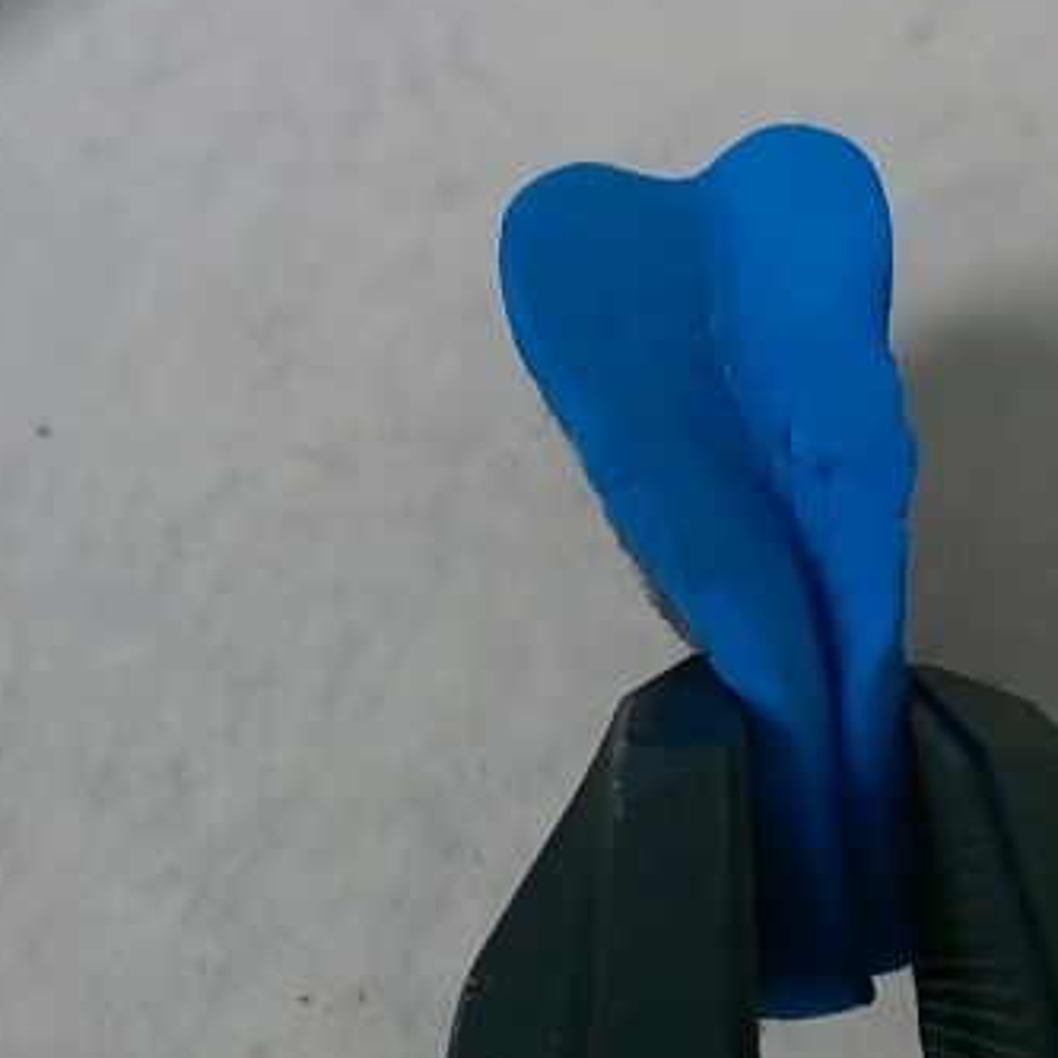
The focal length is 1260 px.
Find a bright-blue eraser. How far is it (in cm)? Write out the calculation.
Position in the image: (738, 487)
Edge pixels: (682, 180), (840, 1010)
Apparent size = √((840 - 682)² + (1010 - 180)²) = 845 px
Physical size ≈ 6.4 cm
Distance = focal length × physical size / apparent size = 1260 × 6.4 / 845 = 9.5 cm
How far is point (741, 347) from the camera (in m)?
0.094
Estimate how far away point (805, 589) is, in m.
0.092
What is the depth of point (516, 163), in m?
0.168
